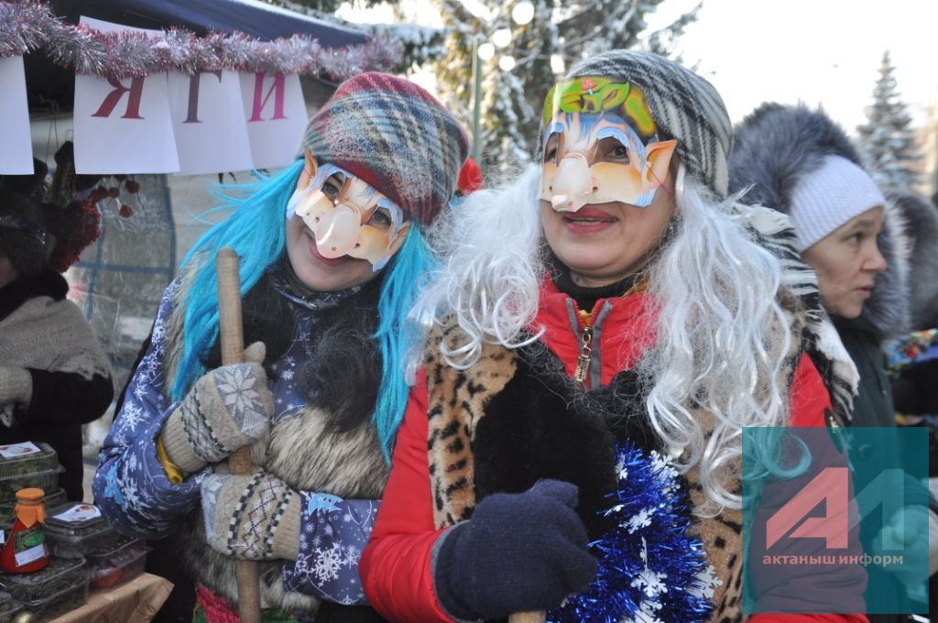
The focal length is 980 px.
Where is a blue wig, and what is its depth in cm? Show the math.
Pixel: (262, 252)
Opposite edges: (194, 246), (417, 343)
Size in pixels = sqrt((417 - 194)^2 + (343 - 246)^2) = 243 px
Physical size: about 29.3 cm
Distance from the camera = focal length * physical size / size in pixels = 980 * 29.3 / 243 = 118.2 cm
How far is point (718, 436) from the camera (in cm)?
94.5
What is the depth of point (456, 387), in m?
1.00
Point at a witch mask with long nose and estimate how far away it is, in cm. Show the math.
Pixel: (600, 146)
Opposite edges: (568, 81), (637, 206)
Size in pixels = sqrt((637 - 568)^2 + (206 - 81)^2) = 143 px
Physical size: about 14.8 cm
Distance from the camera = focal length * physical size / size in pixels = 980 * 14.8 / 143 = 101.4 cm
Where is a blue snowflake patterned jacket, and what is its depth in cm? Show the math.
Pixel: (168, 502)
Opposite edges: (123, 403), (356, 558)
Size in pixels = sqrt((356 - 123)^2 + (558 - 403)^2) = 280 px
Physical size: about 31.5 cm
Distance from the camera = focal length * physical size / size in pixels = 980 * 31.5 / 280 = 110.2 cm
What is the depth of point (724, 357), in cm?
96.2
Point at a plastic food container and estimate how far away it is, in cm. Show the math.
Pixel: (79, 531)
Opposite edges: (46, 526), (127, 538)
Size in pixels = sqrt((127 - 46)^2 + (538 - 526)^2) = 82 px
Physical size: about 11.3 cm
Distance from the camera = focal length * physical size / size in pixels = 980 * 11.3 / 82 = 135.0 cm
